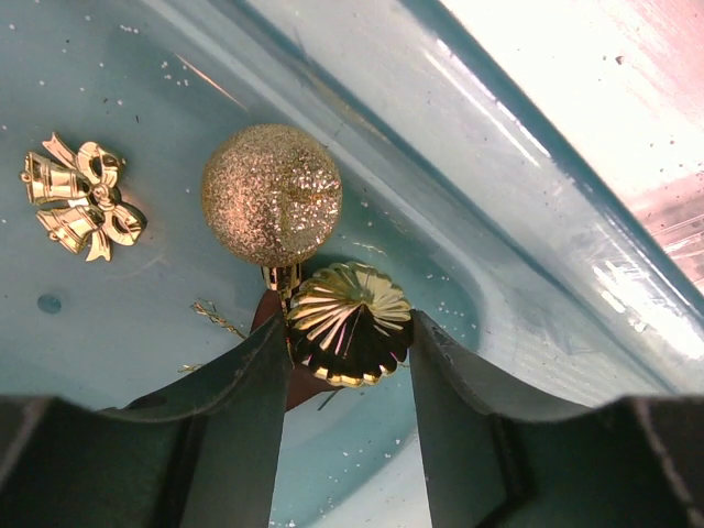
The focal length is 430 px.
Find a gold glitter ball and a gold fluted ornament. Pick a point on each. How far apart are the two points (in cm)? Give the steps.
Gold glitter ball: pixel (272, 194), depth ~ 10.5 cm
Gold fluted ornament: pixel (348, 322), depth ~ 13.3 cm
Difference in the image plane ~ 3.9 cm
Depth difference = 13.3 - 10.5 = 2.8 cm
Straight-line distance = sqrt(difference in the image plane**2 + depth difference**2) = sqrt(3.9**2 + 2.8**2) = 4.8 cm
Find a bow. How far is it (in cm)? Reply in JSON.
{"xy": [79, 198], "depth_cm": 12.7}
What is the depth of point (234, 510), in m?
0.08
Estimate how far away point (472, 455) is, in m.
0.07
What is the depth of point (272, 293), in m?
0.15
